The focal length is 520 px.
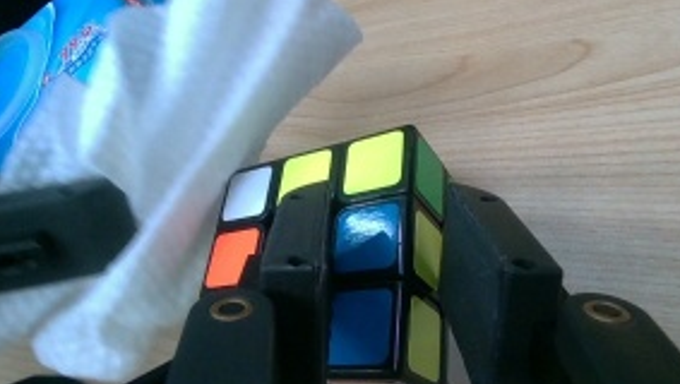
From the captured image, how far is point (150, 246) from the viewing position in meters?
0.129

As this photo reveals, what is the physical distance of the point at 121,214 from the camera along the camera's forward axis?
125 millimetres

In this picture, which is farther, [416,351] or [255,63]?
[255,63]

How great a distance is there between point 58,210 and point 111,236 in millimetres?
14

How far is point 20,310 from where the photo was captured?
0.126 metres

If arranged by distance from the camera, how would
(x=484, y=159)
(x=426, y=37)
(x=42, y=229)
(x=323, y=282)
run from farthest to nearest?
(x=426, y=37), (x=484, y=159), (x=42, y=229), (x=323, y=282)

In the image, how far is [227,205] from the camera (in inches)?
4.80

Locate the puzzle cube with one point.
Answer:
(368, 267)

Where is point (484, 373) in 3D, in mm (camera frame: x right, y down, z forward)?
(22, 27, 77)

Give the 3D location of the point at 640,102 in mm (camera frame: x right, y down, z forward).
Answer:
(87, -26, 152)

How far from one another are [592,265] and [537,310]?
7.4cm

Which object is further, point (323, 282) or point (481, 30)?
point (481, 30)

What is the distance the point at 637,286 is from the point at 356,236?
0.081 meters

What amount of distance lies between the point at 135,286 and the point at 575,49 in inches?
6.02

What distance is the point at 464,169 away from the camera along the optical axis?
6.80 inches

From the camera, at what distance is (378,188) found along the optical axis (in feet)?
0.311

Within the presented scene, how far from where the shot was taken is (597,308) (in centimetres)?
7.2

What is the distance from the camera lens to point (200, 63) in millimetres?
130
